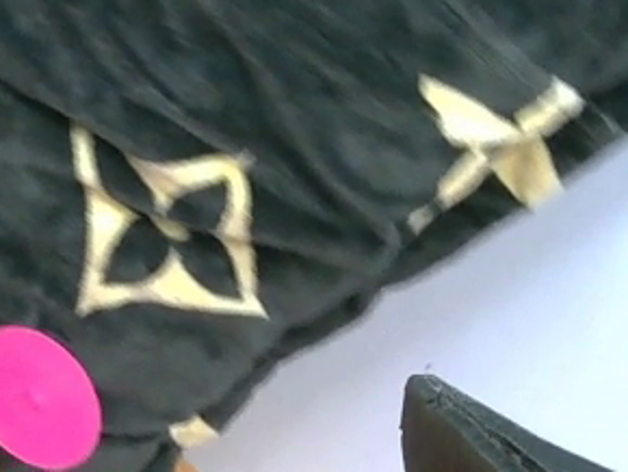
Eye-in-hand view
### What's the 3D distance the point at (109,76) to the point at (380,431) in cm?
Around 45.3 cm.

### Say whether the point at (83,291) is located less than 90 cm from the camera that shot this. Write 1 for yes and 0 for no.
1

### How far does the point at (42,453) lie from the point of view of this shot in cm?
Around 37.3 cm.

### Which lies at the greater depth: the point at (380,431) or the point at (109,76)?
The point at (380,431).

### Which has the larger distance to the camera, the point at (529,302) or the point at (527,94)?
The point at (529,302).

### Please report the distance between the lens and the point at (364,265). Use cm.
Around 49.2 cm.

